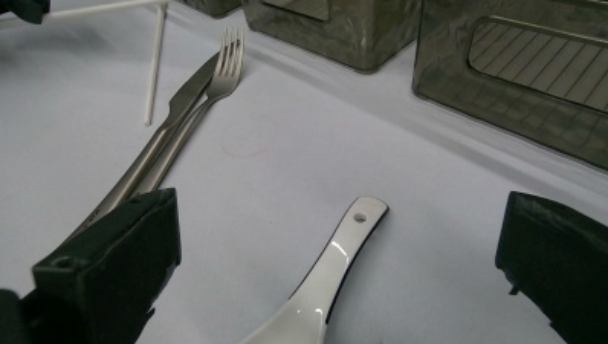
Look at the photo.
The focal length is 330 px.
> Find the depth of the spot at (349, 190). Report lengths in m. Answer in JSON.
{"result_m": 0.182}
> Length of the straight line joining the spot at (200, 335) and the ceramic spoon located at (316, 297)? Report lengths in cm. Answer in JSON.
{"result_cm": 5.4}
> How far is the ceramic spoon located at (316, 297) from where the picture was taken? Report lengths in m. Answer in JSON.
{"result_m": 0.138}
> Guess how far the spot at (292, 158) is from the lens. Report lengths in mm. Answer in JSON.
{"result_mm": 203}
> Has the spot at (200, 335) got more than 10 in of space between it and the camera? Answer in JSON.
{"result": false}
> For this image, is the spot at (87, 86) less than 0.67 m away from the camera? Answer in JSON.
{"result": true}
